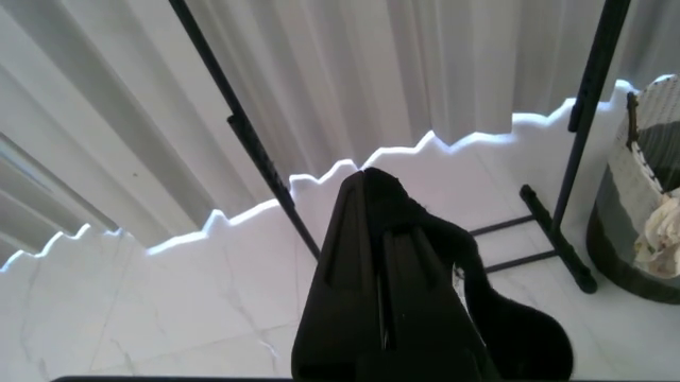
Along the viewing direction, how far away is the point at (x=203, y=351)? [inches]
46.3 inches
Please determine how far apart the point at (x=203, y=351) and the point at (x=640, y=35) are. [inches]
72.5 inches
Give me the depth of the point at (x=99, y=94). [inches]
43.0 inches
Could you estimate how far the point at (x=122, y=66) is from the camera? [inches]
41.3 inches
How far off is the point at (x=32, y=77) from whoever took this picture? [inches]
40.8 inches
